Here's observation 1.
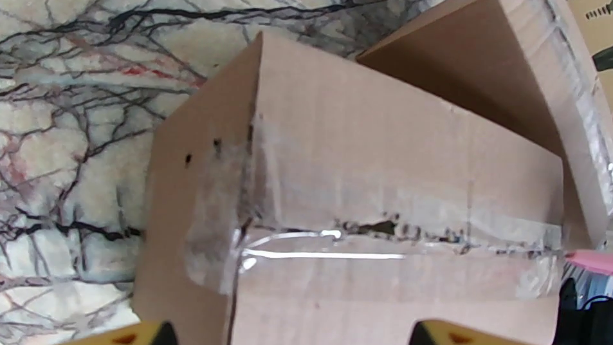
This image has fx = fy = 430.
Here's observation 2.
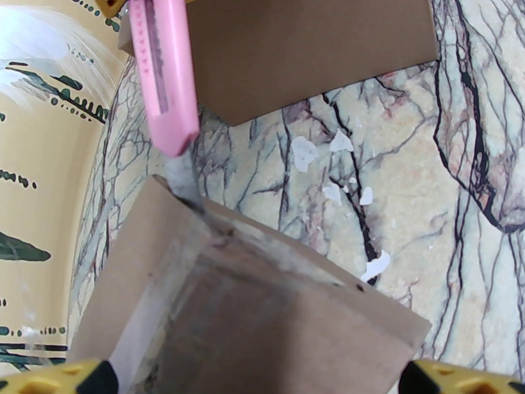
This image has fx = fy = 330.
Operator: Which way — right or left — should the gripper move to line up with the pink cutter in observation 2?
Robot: Left
